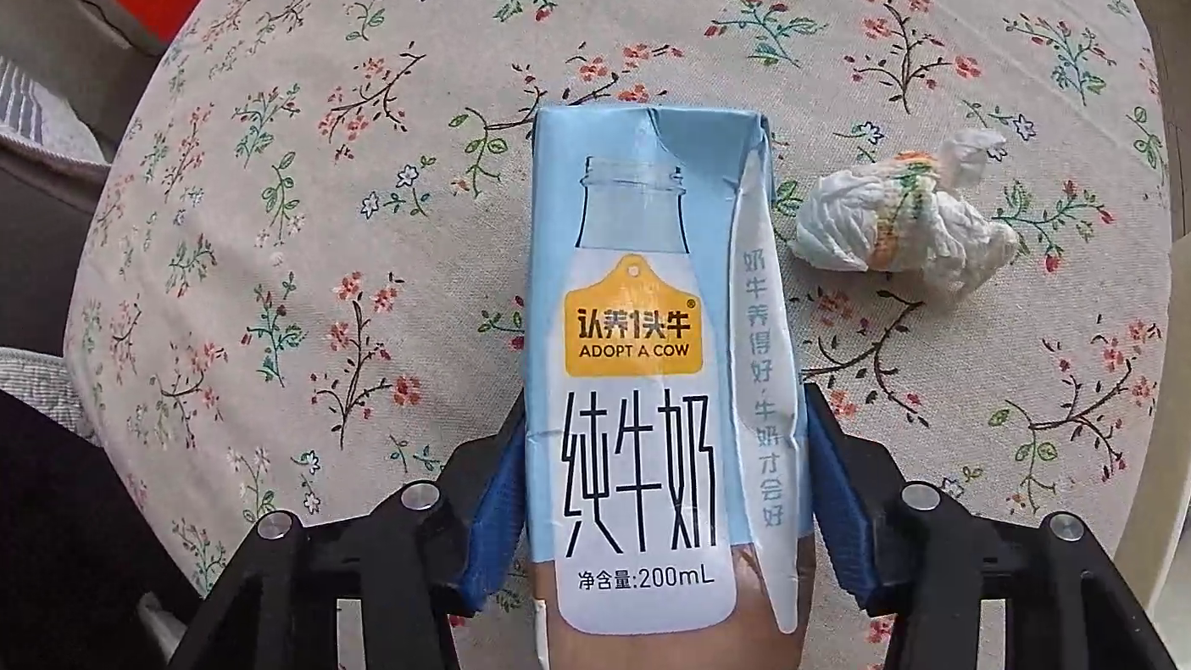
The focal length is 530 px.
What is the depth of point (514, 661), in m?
0.12
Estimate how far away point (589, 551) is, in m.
0.08
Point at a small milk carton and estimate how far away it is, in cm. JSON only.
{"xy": [671, 542], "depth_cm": 8.5}
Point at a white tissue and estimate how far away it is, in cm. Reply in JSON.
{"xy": [897, 213], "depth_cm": 12.0}
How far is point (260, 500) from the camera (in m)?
0.14
